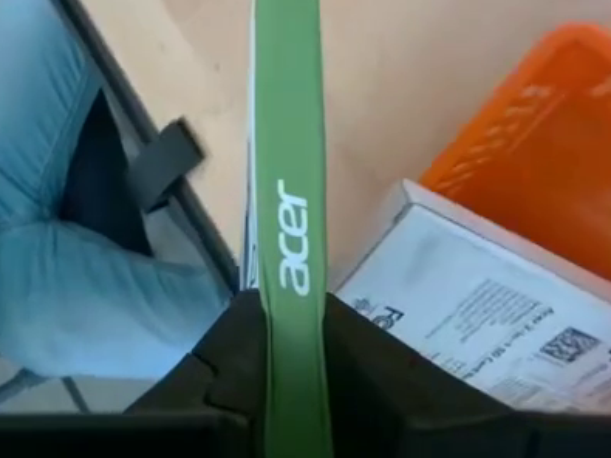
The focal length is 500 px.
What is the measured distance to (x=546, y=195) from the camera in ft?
0.644

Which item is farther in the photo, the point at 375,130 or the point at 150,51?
the point at 150,51

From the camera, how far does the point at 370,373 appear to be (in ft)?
0.232

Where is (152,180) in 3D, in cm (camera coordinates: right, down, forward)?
(-8.4, -2.7, 26.8)

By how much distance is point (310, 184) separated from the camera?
9.5cm

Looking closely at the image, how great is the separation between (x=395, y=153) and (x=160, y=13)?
137 mm

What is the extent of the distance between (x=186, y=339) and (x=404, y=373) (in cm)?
63.8

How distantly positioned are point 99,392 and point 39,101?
80.9 centimetres

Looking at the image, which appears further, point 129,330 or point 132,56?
point 129,330

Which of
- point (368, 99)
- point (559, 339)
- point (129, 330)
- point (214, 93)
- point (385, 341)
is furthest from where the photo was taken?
point (129, 330)

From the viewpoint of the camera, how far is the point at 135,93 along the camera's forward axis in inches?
10.53

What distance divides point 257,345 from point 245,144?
0.180 metres

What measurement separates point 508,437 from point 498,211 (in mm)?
175

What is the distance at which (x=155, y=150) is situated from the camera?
260mm

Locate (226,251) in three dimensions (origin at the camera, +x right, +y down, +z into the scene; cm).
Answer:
(-4.4, 1.2, 27.1)

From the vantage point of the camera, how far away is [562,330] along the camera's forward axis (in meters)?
0.171

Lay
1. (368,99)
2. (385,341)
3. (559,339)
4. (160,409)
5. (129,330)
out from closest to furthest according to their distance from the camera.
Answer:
(160,409) < (385,341) < (559,339) < (368,99) < (129,330)

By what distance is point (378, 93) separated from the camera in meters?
0.212

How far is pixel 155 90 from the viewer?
259 millimetres

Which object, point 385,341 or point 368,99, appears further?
point 368,99

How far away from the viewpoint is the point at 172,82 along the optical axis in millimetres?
253

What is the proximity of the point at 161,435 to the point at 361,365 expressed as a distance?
0.043m

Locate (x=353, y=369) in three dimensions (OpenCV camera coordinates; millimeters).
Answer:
(7, 20, 74)
